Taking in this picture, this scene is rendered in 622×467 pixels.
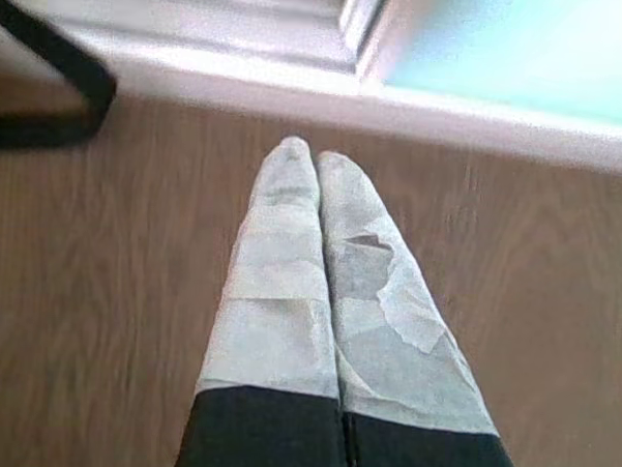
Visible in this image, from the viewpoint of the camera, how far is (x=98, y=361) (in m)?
0.562

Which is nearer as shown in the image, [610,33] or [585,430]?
[610,33]

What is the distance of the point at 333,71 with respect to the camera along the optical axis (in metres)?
0.547

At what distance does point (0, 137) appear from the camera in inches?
22.45

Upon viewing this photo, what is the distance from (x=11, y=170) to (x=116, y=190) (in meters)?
0.095

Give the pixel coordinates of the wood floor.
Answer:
(620, 347)

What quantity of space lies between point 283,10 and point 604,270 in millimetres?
379

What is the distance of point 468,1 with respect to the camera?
393 millimetres

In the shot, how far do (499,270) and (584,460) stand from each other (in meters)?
0.181

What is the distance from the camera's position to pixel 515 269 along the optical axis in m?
0.630

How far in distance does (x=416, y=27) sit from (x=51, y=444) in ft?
1.437

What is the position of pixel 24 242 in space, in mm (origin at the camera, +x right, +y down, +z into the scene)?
(-251, 8, 564)

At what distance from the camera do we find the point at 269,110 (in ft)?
1.956

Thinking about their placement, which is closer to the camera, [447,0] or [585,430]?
[447,0]

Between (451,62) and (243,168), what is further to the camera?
(243,168)

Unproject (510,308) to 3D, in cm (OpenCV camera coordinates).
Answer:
(18.0, 6.7, 62.6)

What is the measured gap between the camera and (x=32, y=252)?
564 millimetres

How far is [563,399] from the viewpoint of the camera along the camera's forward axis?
624 millimetres
